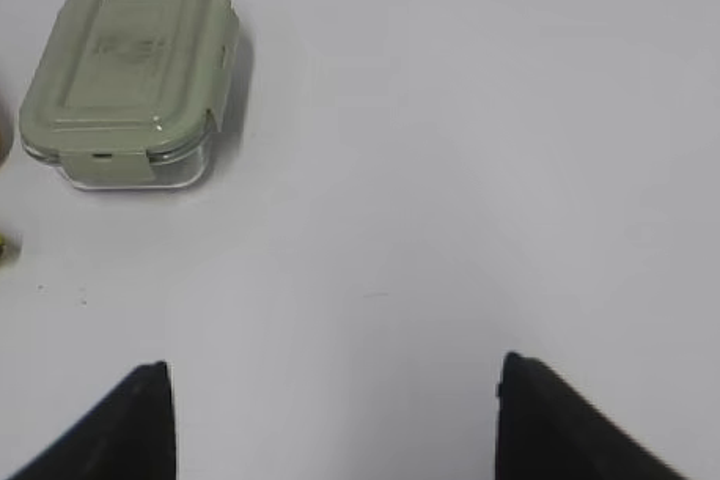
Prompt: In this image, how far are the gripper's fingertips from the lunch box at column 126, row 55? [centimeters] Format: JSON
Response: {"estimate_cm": 35.4}

